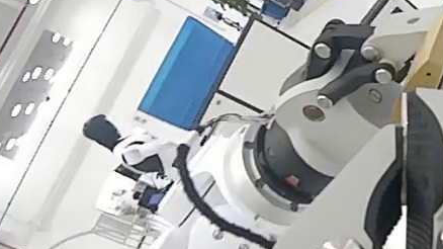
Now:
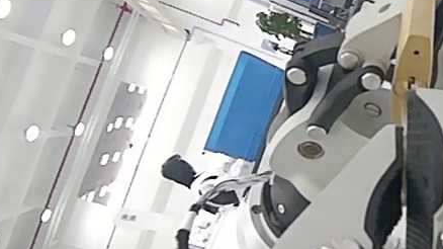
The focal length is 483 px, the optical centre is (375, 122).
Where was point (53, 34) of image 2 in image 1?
out of view
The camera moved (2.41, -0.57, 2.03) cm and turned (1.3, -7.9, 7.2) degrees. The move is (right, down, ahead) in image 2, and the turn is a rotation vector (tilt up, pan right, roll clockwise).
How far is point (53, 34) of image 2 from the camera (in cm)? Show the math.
In image 1: out of view, so can't triangulate
Depth ≈ 522.6 cm
